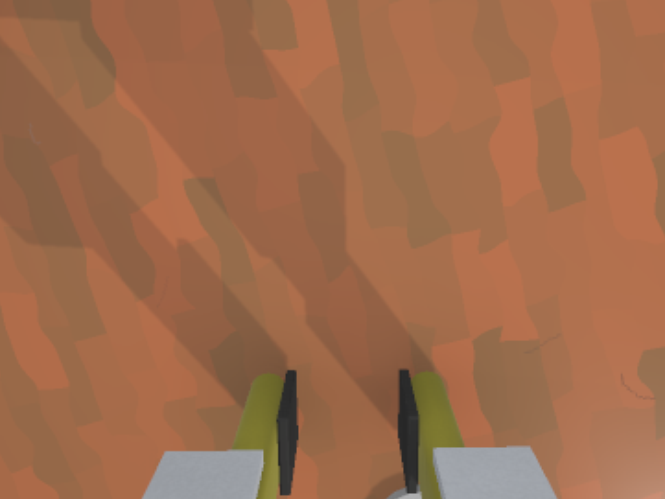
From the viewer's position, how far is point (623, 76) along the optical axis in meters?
0.12

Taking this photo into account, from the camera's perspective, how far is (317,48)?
4.97 inches

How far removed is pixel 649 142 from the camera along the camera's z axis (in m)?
0.13

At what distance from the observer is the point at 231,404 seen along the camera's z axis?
0.499ft

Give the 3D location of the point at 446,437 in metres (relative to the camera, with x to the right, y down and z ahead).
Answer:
(0.023, 0.038, 0.117)

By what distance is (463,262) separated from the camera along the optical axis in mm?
138

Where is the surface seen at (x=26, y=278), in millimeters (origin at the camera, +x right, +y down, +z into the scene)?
(-76, 7, 146)

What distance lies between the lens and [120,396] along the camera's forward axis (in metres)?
0.15

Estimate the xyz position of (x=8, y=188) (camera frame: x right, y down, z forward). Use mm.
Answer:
(-78, -15, 140)

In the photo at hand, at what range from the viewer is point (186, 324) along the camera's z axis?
14.7 centimetres

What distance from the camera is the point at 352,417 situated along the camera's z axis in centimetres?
15.1

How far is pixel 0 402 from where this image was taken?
0.512 feet
